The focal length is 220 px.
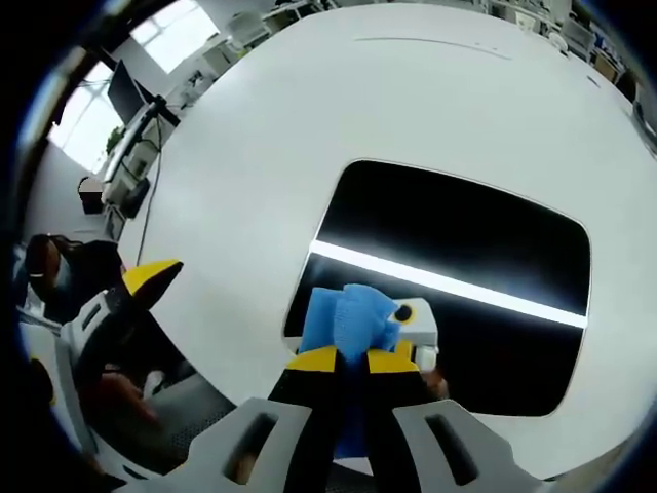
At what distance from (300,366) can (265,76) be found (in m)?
0.475

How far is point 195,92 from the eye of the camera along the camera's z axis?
2581 mm

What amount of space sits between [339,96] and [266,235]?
0.623 ft

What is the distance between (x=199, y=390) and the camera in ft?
0.486

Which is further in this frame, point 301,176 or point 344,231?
point 301,176

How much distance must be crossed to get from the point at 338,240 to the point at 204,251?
0.496 ft

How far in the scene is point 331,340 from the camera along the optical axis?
115 mm

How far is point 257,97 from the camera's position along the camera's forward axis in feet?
0.914

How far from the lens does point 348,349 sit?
10.1 cm

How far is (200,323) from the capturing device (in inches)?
6.98

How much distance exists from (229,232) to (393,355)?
0.601 feet

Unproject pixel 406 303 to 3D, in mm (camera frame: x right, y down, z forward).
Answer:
(41, 32, 126)

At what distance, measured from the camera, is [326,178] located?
18.0 centimetres

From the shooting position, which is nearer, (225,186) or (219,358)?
(219,358)

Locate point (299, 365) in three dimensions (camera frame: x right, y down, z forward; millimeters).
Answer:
(-18, 50, 84)

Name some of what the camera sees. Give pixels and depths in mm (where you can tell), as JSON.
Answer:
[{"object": "mirror", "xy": [462, 257]}, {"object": "cleaning cloth", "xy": [348, 320], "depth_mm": 108}]

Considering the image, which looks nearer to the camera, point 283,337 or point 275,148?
point 283,337

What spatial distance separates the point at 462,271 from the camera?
0.124 metres
